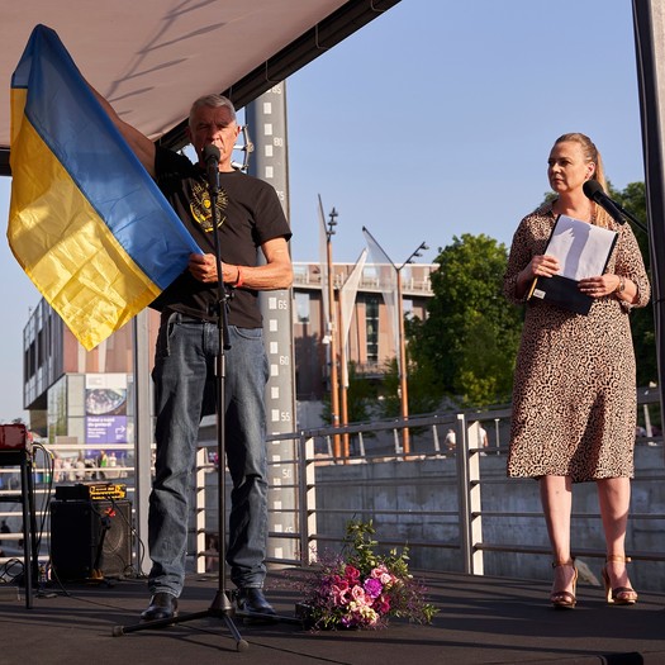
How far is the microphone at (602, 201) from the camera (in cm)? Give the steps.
Opposite edges: (583, 183), (626, 221)
Actual size across the line of sight ≈ 22.5 cm
Size in pixels = sqrt((626 - 583)^2 + (221 - 183)^2) = 57 px
Focal length ≈ 1100 px
Depth = focal length * actual size / size in pixels = 1100 * 22.5 / 57 = 434.2 cm
